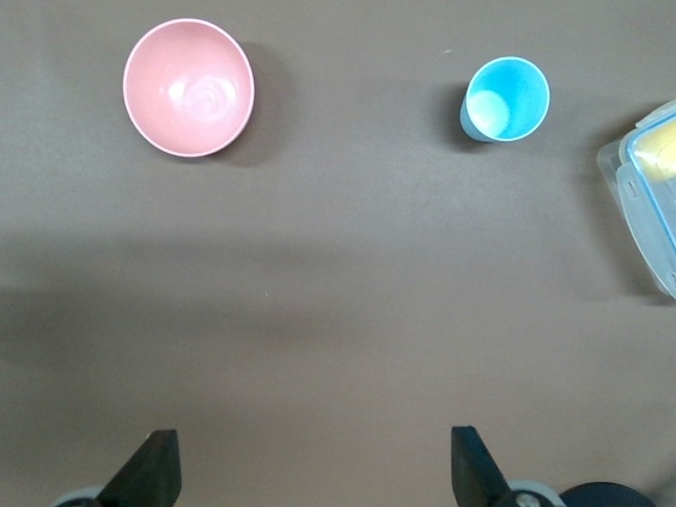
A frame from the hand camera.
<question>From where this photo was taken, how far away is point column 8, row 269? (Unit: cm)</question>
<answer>55.9 cm.</answer>
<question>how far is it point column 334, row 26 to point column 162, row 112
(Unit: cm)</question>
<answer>20.7 cm.</answer>
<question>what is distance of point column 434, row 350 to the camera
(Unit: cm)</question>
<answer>53.5 cm.</answer>
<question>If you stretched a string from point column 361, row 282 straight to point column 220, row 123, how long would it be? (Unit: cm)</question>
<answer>23.5 cm.</answer>
